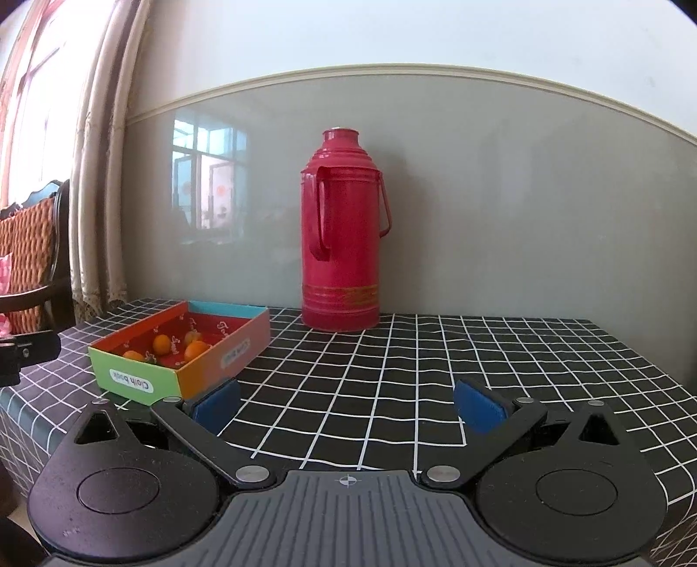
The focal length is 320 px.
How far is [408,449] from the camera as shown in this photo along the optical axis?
0.848 ft

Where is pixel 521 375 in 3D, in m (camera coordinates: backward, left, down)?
(-0.379, -0.231, 0.099)

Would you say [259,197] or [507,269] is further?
[259,197]

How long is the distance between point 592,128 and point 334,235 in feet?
2.134

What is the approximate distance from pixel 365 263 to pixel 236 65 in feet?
2.025

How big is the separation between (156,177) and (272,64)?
42.2 cm

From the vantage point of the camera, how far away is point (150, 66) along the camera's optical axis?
66.2cm

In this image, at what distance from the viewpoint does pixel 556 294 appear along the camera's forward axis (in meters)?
0.601

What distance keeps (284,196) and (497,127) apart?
0.483 meters

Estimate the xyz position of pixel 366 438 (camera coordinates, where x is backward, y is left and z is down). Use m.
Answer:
(-0.276, -0.018, 0.125)

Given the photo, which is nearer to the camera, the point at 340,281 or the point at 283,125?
the point at 340,281

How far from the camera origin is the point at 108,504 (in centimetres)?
3.8

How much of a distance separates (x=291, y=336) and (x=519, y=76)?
2.376 ft

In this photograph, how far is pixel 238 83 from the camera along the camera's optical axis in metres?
0.630

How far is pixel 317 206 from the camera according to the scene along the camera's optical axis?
484 mm

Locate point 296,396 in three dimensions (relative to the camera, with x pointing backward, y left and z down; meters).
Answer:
(-0.350, 0.055, 0.106)

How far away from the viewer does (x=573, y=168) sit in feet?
1.769

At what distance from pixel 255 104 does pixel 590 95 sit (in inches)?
31.44

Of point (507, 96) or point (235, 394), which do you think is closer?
point (235, 394)

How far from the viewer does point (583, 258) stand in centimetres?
57.4

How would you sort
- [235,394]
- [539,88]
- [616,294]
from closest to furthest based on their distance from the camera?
[235,394], [539,88], [616,294]

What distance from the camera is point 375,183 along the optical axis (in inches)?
20.69

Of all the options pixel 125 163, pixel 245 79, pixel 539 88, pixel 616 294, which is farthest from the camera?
pixel 125 163
